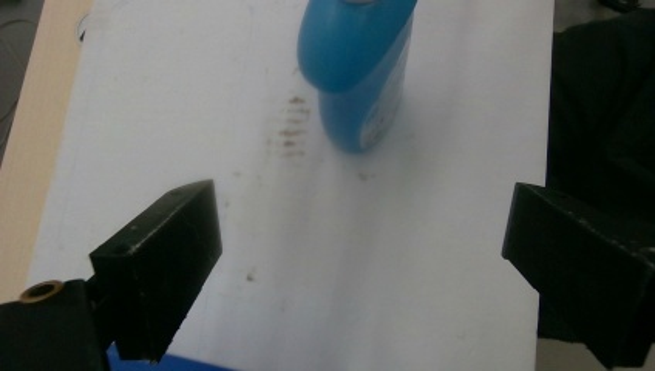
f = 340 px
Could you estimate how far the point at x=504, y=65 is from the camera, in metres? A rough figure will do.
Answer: 0.32 m
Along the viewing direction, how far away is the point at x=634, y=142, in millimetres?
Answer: 386 mm
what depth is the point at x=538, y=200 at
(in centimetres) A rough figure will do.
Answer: 8 cm
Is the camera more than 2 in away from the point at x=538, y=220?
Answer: yes
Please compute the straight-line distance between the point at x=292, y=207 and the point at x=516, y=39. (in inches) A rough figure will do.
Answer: 11 in
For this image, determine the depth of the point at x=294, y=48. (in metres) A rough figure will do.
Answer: 0.35 m
